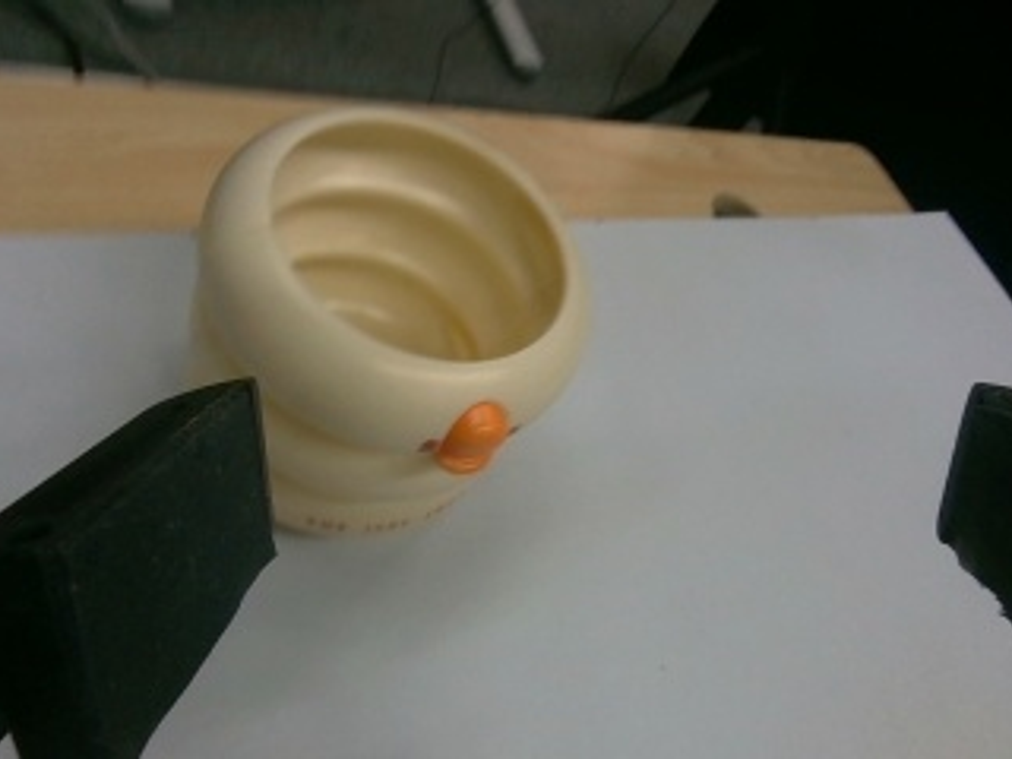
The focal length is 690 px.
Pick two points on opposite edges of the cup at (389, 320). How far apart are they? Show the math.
Physical span ≈ 9.5 cm
Edge pixels: (278, 128), (476, 470)
Apparent span = √((476 − 278)² + (470 − 128)²) = 395 px
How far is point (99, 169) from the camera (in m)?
0.270
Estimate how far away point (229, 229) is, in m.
0.150
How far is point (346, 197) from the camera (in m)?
0.193
